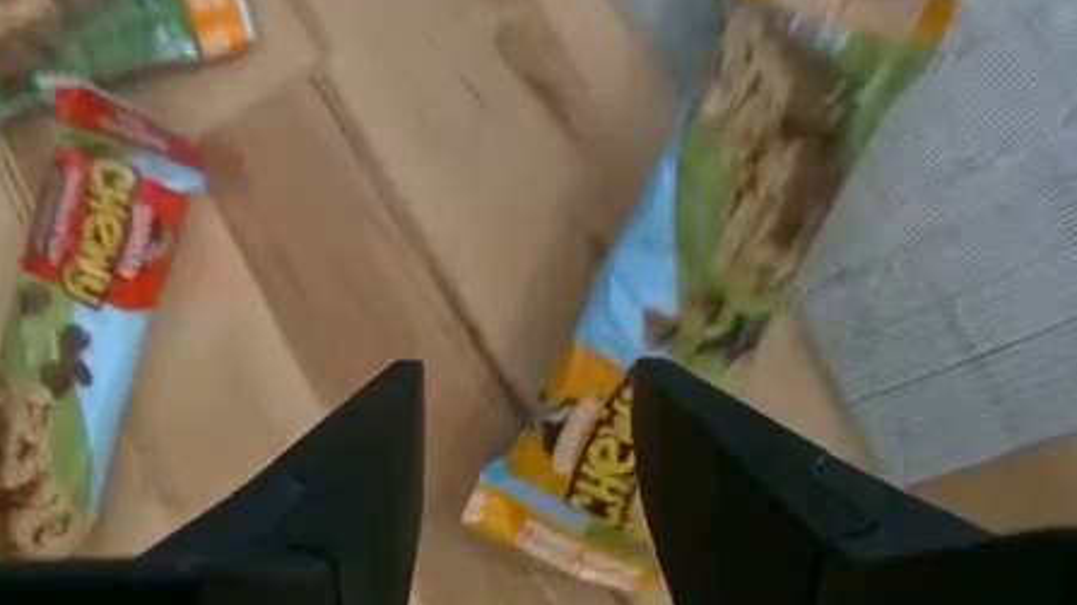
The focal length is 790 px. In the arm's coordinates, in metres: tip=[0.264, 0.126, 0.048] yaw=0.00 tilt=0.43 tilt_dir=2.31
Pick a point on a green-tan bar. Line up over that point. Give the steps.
Green-tan bar: at (707, 278)
Going straight down, the gripper lands at: (577, 343)
Gap right in the picture ≈ 0.024 m
Gap up in the picture ≈ 0.013 m
Picture right, in the arm's axes = (cos(yaw), sin(yaw)) = (cos(0.00), sin(0.00)) = (1.000, 0.000)
Picture up, in the arm's axes = (-sin(yaw), cos(yaw)) = (0.000, 1.000)
Move = gap right · picture right + gap up · picture up = 0.024 · (1.000, 0.000) + 0.013 · (0.000, 1.000) = (0.024, 0.013) m
New position = tip + move = (0.264, 0.126) + (0.024, 0.013) = (0.288, 0.139) m
Distance to move = √(0.024² + 0.013²) = 0.027 m
Lined up to begin with (within 0.02 m)? 0.027 ≥ 0.02, so no
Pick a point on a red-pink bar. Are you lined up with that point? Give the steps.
Red-pink bar: at (66, 341)
Going straight down, the gripper lands at: (577, 343)
Gap right in the picture ≈ -0.114 m
Gap up in the picture ≈ -0.003 m
Picture right, in the arm's axes = (cos(yaw), sin(yaw)) = (cos(0.00), sin(0.00)) = (1.000, 0.000)
Picture up, in the arm's axes = (-sin(yaw), cos(yaw)) = (0.000, 1.000)
Move = gap right · picture right + gap up · picture up = -0.114 · (1.000, 0.000) + (-0.003) · (0.000, 1.000) = (-0.114, -0.003) m
New position = tip + move = (0.264, 0.126) + (-0.114, -0.003) = (0.150, 0.123) m
Distance to move = √((-0.114)² + (-0.003)²) = 0.114 m
Lined up (within 0.02 m)? 0.114 ≥ 0.02, so no
